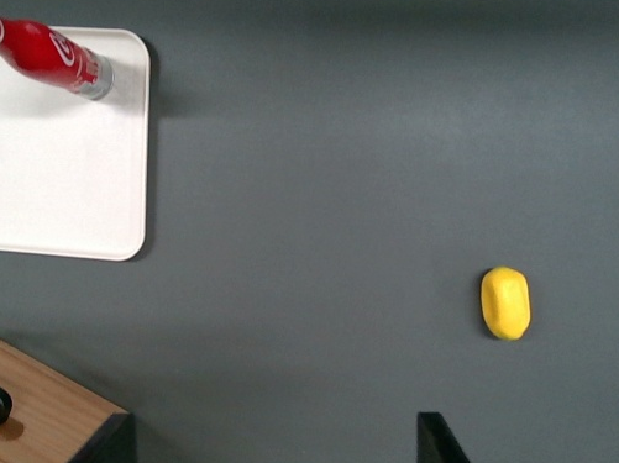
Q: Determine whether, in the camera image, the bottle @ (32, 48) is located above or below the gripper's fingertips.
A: In the camera image, the bottle @ (32, 48) is above the gripper's fingertips.
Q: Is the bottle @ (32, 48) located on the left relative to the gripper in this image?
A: yes
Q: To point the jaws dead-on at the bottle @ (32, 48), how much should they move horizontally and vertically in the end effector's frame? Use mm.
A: Go 231 millimeters left and 205 millimeters up.
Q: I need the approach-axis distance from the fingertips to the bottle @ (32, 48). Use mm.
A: Looks like 293 millimeters.
